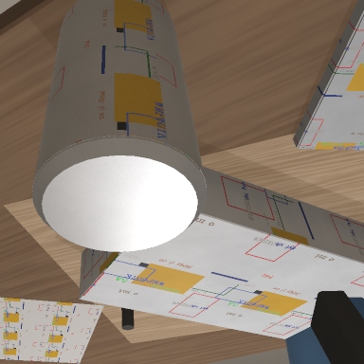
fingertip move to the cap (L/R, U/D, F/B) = Left 0.0 centimetres, then down 25.8 centimetres, then forward 26.1 centimetres.
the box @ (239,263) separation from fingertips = 22.4 centimetres.
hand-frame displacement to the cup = Right 20.8 centimetres, then down 29.6 centimetres, then forward 25.0 centimetres.
